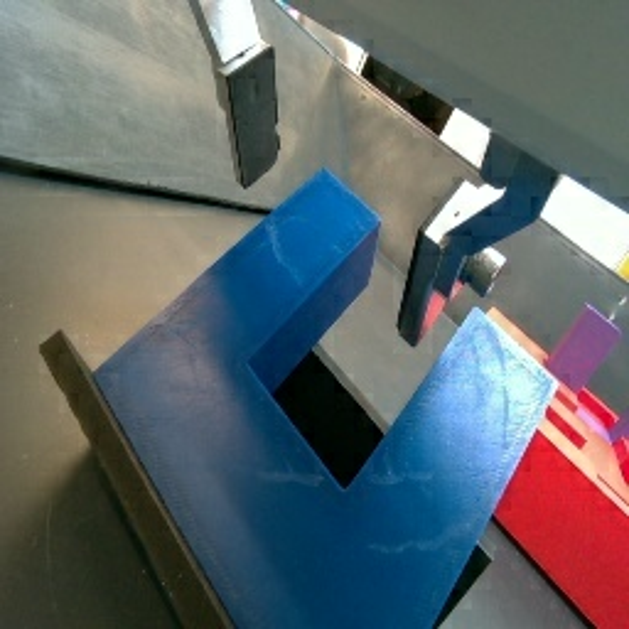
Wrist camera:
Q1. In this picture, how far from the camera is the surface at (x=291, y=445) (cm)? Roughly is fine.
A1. about 10 cm

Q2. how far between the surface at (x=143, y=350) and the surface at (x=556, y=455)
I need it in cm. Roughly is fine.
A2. about 22 cm

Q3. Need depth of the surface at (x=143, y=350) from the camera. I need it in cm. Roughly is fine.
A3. about 12 cm

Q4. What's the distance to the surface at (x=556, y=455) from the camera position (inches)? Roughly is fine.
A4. about 9 in

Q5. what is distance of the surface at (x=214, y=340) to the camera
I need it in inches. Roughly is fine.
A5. about 5 in

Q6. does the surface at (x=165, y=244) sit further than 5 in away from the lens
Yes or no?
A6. yes

